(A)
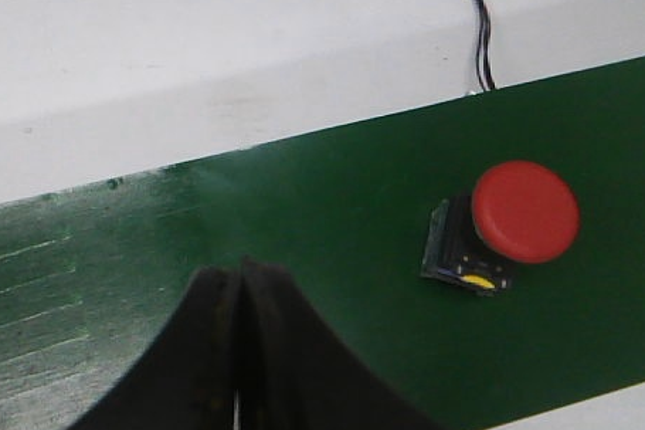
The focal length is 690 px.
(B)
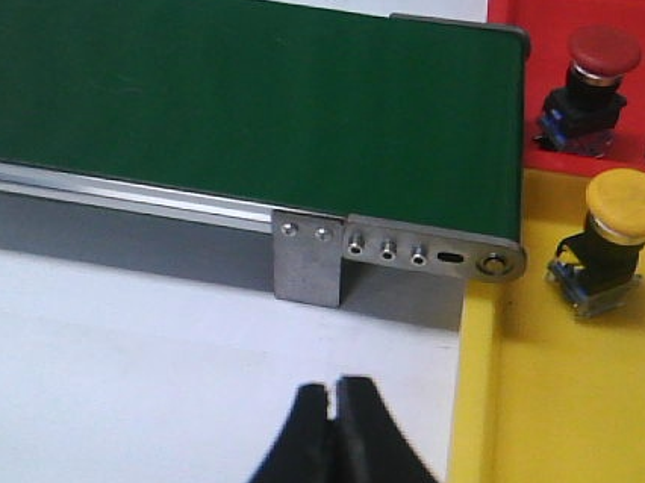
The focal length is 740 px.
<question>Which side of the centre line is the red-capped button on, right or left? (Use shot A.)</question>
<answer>right</answer>
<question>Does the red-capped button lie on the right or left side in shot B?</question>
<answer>right</answer>
